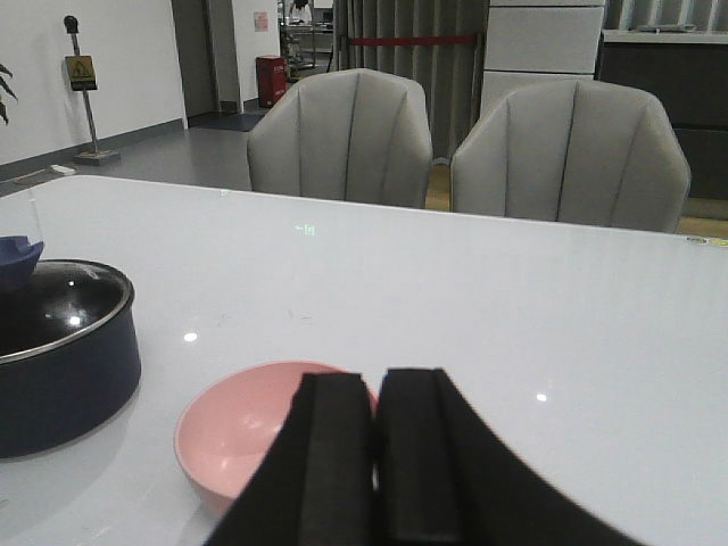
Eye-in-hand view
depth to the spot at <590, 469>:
0.41 metres
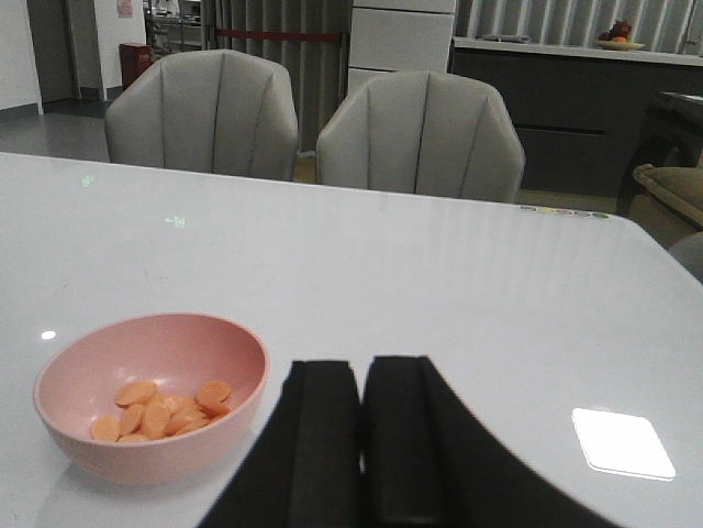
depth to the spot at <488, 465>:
0.08 metres
